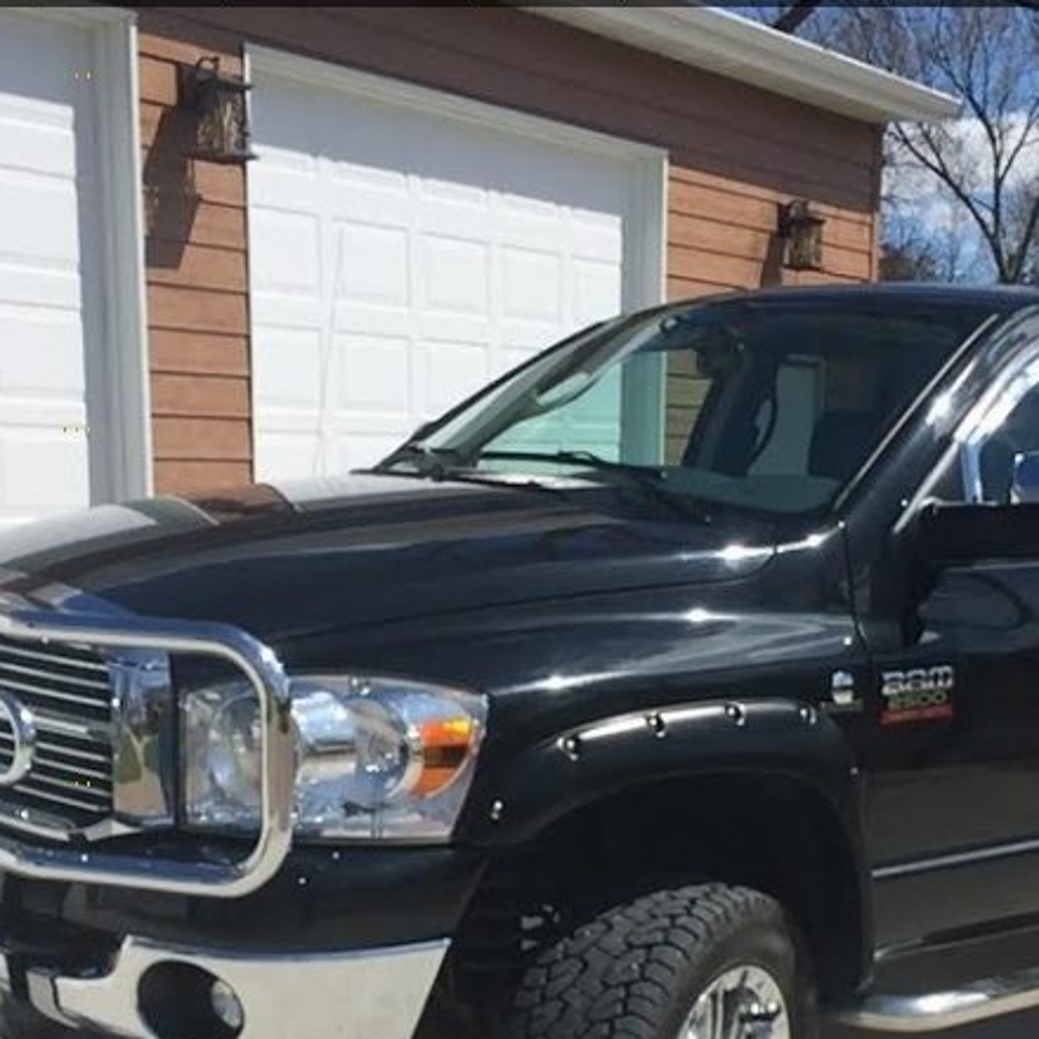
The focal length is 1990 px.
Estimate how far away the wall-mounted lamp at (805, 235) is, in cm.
1118.0
